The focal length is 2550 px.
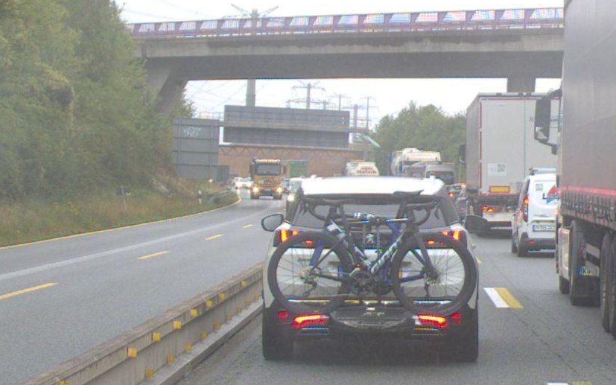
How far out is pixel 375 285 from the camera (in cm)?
1996

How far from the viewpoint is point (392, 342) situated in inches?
800

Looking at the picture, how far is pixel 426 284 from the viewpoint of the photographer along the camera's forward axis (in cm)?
2030

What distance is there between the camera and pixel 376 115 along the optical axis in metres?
20.1

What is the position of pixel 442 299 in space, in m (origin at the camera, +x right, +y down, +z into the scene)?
(1.08, 0.86, 20.61)

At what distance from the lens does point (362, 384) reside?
19.3 m

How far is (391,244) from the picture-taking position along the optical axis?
2051 centimetres

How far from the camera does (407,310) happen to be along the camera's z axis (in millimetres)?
20026

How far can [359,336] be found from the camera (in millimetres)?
20034

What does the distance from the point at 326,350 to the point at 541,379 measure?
1705mm

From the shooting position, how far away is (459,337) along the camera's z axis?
20.0 metres

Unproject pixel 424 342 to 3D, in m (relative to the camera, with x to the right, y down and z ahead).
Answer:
(0.96, 1.23, 20.98)

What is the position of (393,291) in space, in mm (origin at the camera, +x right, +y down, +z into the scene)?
(668, 767, 19854)
